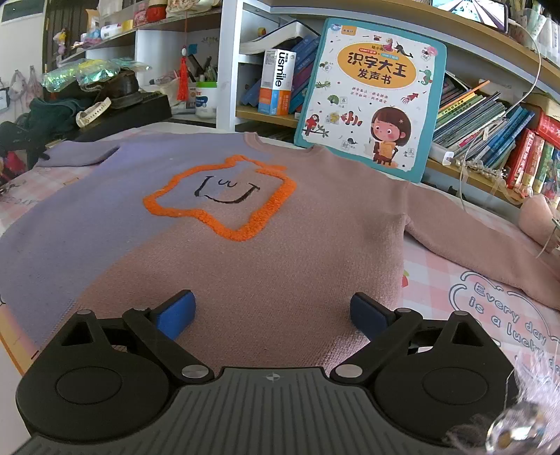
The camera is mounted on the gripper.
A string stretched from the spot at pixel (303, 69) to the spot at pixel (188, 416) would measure 23 inches.
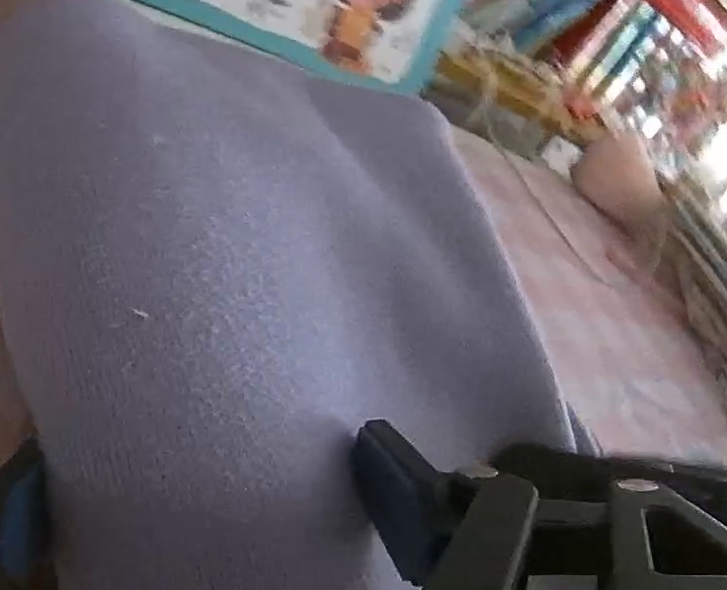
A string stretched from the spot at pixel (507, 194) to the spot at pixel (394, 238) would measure 13 inches.
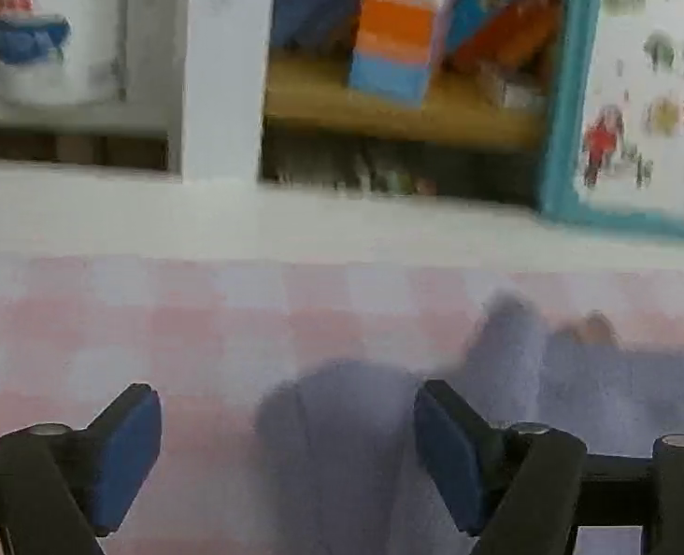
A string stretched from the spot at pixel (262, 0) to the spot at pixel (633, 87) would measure 8 inches.
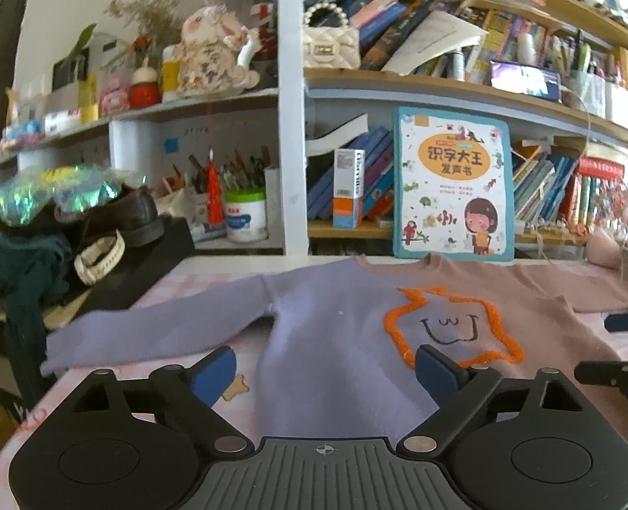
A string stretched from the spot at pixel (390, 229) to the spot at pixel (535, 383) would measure 20 inches.
